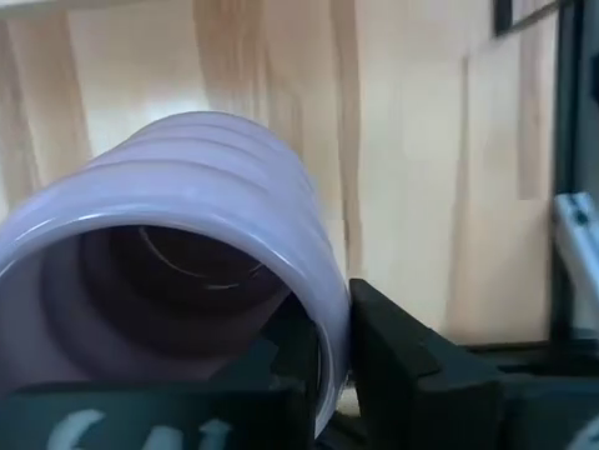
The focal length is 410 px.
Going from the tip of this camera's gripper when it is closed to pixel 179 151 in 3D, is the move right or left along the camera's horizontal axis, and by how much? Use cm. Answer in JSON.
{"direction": "left", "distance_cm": 3.8}

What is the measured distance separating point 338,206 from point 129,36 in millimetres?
185

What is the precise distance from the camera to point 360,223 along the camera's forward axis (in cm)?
28.9

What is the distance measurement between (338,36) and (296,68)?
0.110 ft

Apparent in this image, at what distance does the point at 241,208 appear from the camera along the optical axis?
8.3cm

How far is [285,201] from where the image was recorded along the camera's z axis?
0.10 metres

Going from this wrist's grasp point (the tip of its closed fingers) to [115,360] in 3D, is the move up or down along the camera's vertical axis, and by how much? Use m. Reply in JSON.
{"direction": "down", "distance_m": 0.022}

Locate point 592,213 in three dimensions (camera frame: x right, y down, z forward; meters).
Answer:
(0.191, -0.008, 0.266)

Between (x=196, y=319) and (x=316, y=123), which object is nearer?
(x=196, y=319)

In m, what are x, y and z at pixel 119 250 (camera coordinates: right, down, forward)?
(-0.063, 0.009, 0.138)

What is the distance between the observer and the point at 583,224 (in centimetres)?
26.3

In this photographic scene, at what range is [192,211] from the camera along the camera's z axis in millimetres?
76

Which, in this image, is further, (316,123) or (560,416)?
(316,123)

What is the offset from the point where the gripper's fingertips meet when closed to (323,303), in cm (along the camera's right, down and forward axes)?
(-0.3, -0.4, -2.5)

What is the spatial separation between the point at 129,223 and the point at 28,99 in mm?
281

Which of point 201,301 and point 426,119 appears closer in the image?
point 201,301

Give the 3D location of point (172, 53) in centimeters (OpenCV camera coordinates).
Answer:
(-8.6, -11.7, 27.3)

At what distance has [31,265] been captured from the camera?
0.10m

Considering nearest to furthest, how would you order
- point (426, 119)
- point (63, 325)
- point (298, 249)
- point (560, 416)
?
point (560, 416) → point (298, 249) → point (63, 325) → point (426, 119)

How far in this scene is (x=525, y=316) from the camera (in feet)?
0.97

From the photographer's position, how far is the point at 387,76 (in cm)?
26.8

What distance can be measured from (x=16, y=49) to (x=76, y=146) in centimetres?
7.7

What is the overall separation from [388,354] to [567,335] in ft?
0.96

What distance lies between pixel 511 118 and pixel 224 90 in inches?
7.58

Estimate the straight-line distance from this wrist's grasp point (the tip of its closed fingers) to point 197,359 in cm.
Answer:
5.5

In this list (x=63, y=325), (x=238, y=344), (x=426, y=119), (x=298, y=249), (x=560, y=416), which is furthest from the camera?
(x=426, y=119)

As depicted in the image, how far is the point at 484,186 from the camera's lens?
0.28m
